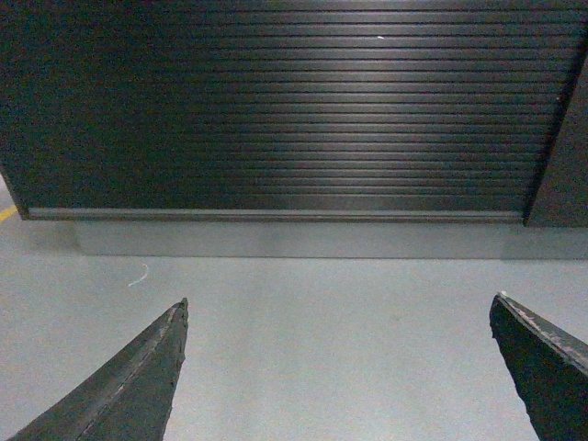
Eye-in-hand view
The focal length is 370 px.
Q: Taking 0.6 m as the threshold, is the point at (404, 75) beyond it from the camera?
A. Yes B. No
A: A
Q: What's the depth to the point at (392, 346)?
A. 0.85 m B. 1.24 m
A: A
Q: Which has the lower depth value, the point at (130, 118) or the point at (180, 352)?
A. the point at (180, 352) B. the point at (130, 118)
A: A
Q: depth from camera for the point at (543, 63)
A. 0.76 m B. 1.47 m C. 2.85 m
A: A
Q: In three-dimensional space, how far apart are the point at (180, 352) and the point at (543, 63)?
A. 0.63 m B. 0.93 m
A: B
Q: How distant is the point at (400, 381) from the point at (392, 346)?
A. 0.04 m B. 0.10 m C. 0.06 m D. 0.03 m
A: B
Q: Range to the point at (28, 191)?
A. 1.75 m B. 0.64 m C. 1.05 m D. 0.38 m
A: C
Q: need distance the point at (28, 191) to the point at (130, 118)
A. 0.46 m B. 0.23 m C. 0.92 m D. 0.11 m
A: A
